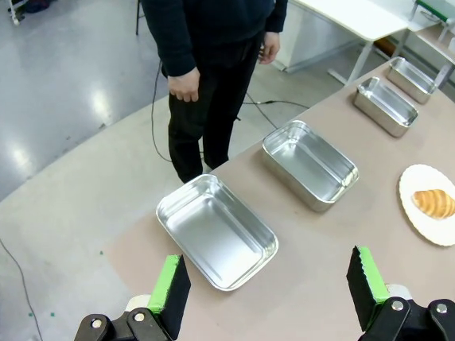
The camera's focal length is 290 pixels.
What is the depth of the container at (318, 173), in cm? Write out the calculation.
Real span ≈ 18.8 cm
Edge pixels: (274, 132), (341, 195)
Apparent span = √((341 - 274)² + (195 - 132)²) = 92 px
Depth = focal length × real span / apparent span = 290 × 18.8 / 92 = 59.3 cm
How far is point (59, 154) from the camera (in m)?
1.55
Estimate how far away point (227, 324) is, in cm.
41.6
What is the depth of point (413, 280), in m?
0.49
